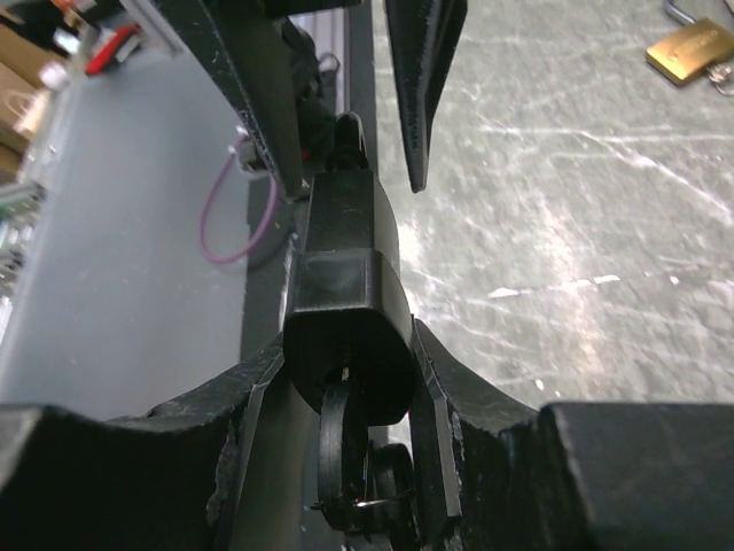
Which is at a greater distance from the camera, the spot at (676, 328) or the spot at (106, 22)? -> Farther: the spot at (106, 22)
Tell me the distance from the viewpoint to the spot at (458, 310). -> I'd say 42.2 centimeters.
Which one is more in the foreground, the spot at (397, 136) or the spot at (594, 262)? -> That's the spot at (594, 262).
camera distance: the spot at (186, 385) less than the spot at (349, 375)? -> No
